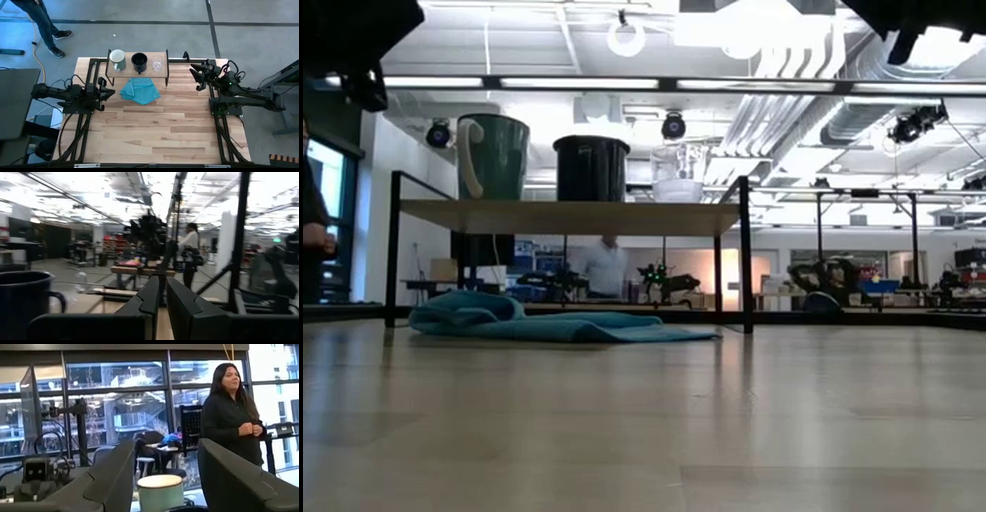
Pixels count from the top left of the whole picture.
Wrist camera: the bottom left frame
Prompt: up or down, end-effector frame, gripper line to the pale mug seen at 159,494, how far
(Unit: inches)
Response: down by 10.9

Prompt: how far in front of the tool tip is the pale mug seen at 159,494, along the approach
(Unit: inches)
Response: 11.9

